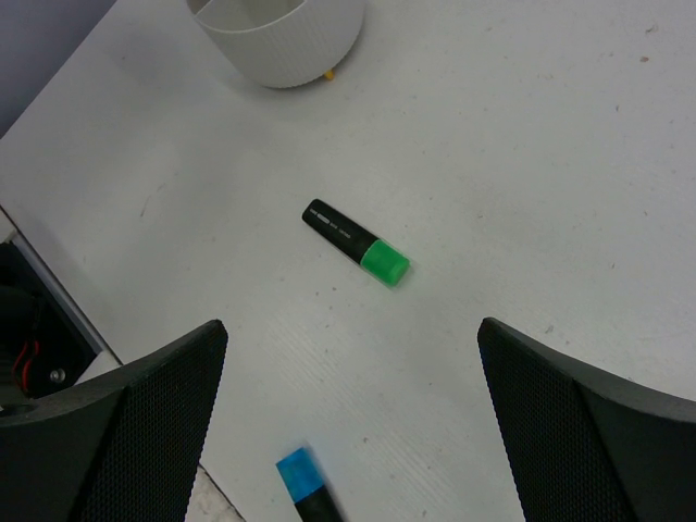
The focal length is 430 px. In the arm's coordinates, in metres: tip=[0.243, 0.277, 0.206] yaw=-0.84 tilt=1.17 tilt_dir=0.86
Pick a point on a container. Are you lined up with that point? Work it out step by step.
Container: pixel (285, 41)
Going straight down, the gripper lands at: (427, 356)
Offset right in the picture: about -0.094 m
Offset up in the picture: about 0.250 m
Picture right, in the arm's axes = (cos(yaw), sin(yaw)) = (cos(-0.84), sin(-0.84)) = (0.667, -0.745)
Picture up, in the arm's axes = (-sin(yaw), cos(yaw)) = (0.745, 0.667)
Move = offset right * picture right + offset up * picture up = -0.094 * (0.667, -0.745) + 0.250 * (0.745, 0.667) = (0.124, 0.237) m
New position = tip + move = (0.243, 0.277) + (0.124, 0.237) = (0.367, 0.514) m
Distance to move = sqrt(0.124^2 + 0.237^2) = 0.267 m
Lined up (within 0.02 m)? 0.267 >= 0.02, so no
